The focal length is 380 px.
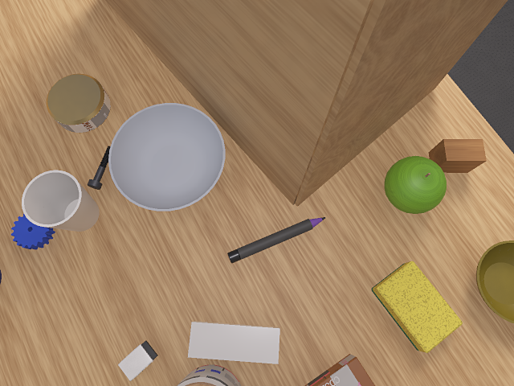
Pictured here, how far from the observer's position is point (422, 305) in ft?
1.607

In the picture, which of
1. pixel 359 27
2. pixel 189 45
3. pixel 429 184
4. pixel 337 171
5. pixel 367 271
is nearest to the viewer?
pixel 359 27

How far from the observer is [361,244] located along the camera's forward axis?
0.541 meters

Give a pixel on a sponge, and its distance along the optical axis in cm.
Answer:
(417, 306), 49.0 cm

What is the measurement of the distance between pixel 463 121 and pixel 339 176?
8.57 inches

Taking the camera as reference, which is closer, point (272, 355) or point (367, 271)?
point (272, 355)

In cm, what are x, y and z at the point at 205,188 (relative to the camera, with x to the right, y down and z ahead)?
(-7.2, -0.6, 53.6)

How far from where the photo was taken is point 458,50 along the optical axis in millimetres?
467

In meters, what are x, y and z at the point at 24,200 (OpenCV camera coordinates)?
(-0.283, 0.009, 0.469)

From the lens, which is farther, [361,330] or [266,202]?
[266,202]

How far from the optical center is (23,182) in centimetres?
56.3

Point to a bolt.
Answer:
[99, 171]

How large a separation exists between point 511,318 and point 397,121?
1.015 ft

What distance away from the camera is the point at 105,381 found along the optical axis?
1.604 ft

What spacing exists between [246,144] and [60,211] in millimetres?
276

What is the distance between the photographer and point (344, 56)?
0.757ft

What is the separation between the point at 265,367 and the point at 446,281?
271mm

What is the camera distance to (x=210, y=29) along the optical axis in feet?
1.214

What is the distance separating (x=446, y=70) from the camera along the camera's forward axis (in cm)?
54.0
